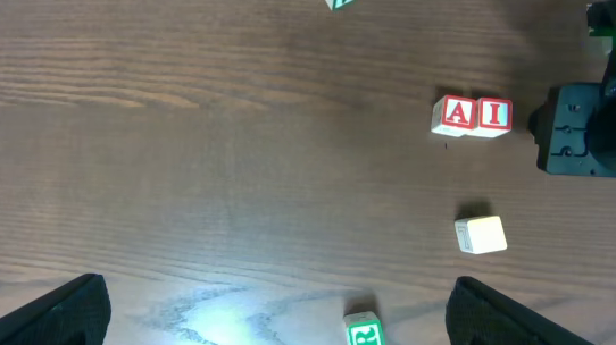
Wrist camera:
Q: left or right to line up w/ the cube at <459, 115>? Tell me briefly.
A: Measured against the claw, the cube at <459, 115> lies right.
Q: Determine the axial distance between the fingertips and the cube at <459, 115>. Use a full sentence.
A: The cube at <459, 115> lies ahead of the gripper tips, along the gripper axis, by 25.8 centimetres.
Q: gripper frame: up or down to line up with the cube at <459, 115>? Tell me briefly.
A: Shift down.
